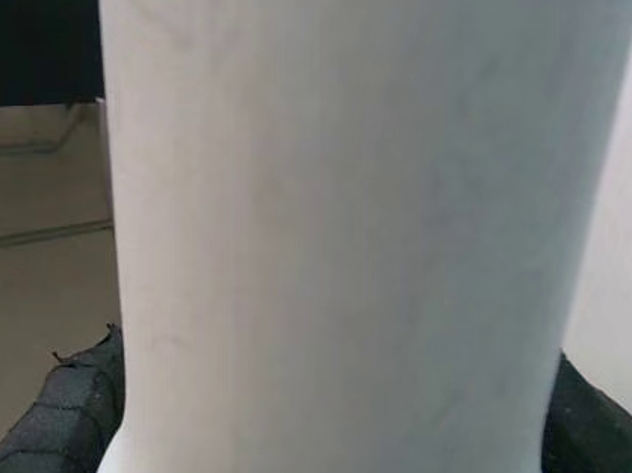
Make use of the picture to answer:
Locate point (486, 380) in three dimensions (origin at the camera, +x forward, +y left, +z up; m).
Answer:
(0.063, -0.017, -0.015)

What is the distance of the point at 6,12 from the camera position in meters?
0.328

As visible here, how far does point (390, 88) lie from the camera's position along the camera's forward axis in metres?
0.053

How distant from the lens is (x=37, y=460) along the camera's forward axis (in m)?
0.062

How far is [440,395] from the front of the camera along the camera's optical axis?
0.061 meters

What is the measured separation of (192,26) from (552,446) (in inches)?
2.35

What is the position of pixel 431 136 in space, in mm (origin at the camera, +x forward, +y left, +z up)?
(54, -10, 8)

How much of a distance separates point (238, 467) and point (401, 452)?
1.6 cm

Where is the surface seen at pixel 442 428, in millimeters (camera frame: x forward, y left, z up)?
(62, -13, -19)

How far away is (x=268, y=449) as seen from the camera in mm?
60

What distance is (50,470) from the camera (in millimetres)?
61

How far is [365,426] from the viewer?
6.0 cm

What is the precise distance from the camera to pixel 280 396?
59 mm

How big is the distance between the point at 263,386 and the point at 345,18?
34mm

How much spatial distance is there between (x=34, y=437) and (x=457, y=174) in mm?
53

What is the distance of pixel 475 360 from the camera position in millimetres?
62
